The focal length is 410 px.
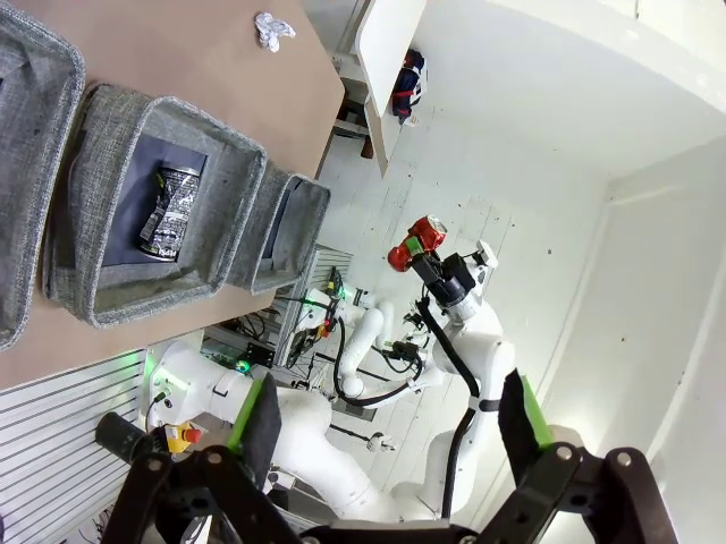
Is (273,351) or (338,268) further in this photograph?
(338,268)

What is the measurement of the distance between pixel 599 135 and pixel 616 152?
0.966 ft

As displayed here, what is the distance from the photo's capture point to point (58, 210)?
0.975 ft

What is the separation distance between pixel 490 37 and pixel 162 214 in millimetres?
2176

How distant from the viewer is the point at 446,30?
2.050 meters

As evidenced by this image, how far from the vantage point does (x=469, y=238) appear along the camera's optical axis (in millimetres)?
3616

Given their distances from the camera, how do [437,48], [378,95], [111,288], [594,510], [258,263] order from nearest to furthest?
[594,510]
[111,288]
[258,263]
[378,95]
[437,48]

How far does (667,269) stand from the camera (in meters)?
2.101

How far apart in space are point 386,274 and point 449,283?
2.960m

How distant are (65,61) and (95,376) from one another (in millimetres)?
614

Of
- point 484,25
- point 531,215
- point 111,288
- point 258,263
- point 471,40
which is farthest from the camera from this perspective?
point 531,215

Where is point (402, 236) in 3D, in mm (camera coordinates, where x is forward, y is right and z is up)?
(3701, 323, 374)

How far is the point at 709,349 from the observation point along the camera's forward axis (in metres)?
1.507

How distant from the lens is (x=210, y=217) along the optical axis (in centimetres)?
56.9

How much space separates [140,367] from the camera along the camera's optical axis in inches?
30.40

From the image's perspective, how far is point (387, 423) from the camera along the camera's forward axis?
3668 millimetres

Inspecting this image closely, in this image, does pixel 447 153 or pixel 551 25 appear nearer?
pixel 551 25

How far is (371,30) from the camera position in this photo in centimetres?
100.2

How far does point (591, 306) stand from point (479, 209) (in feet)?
4.345

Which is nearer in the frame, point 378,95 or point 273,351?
point 378,95

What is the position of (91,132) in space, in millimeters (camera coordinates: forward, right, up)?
(280, -234, 124)

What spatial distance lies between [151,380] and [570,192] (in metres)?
3.676

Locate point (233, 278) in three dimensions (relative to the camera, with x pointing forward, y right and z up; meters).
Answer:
(0.668, -0.223, -0.001)
